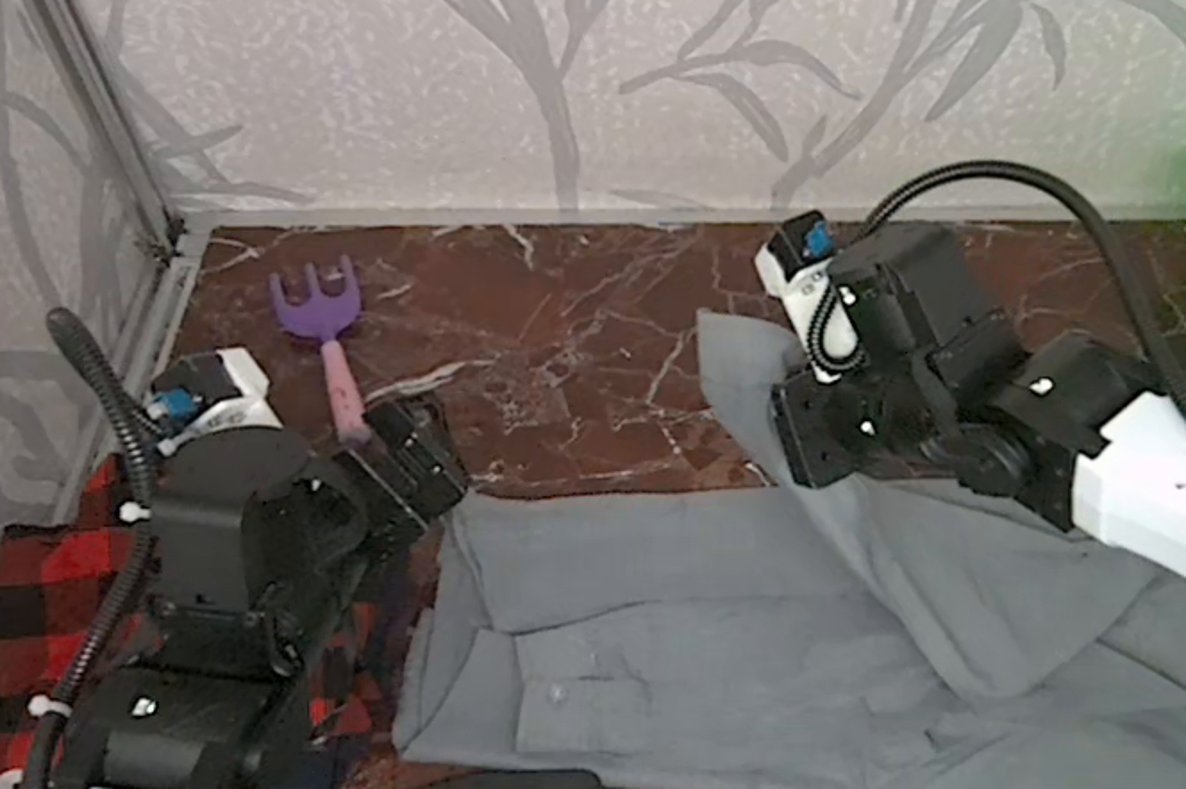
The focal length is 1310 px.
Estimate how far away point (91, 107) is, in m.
1.134
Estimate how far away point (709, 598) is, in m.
0.981
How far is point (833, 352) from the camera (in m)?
0.733
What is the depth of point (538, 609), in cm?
96.6
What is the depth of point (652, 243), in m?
1.239
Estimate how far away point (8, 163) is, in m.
1.050
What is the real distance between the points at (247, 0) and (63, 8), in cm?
14.2
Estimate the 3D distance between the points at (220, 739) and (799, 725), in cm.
48.4
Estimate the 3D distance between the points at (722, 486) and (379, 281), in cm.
38.7
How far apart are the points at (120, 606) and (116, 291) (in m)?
0.747
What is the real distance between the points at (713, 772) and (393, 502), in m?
0.342
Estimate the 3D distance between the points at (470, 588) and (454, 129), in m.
0.453
